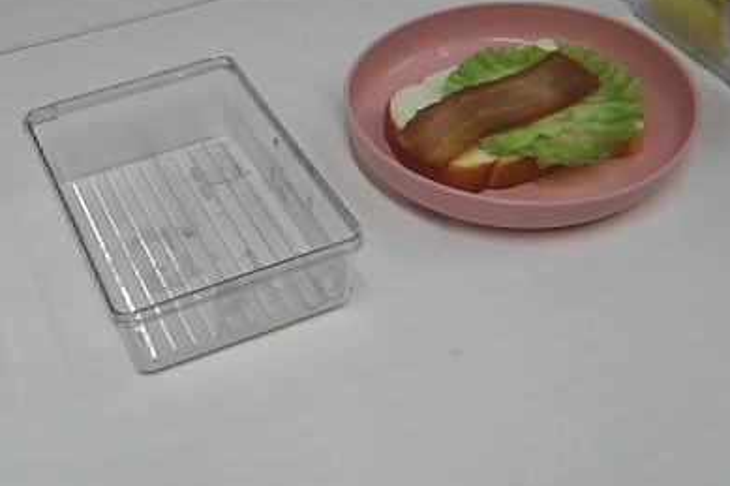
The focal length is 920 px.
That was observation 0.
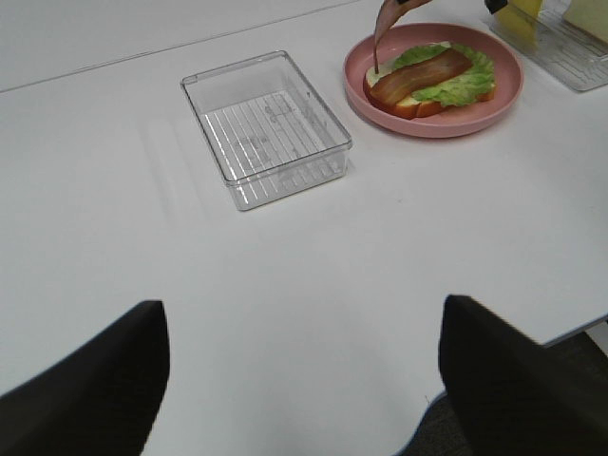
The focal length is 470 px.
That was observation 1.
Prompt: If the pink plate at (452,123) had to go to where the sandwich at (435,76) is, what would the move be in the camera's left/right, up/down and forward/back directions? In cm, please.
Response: left 1.6, up 5.6, forward 1.4

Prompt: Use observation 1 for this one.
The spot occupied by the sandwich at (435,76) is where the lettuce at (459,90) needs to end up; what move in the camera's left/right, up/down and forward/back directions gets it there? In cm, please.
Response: left 2.5, up 1.8, forward 0.7

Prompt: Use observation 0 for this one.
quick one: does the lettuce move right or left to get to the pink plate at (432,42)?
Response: left

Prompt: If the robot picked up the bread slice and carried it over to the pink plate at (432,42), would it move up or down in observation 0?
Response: up

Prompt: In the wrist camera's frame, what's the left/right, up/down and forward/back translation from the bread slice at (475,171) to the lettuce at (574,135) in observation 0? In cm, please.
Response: right 5.8, up 2.1, forward 0.6

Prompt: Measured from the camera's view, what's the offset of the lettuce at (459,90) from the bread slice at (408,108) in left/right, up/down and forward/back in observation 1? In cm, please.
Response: right 5.9, up 2.2, forward 0.7

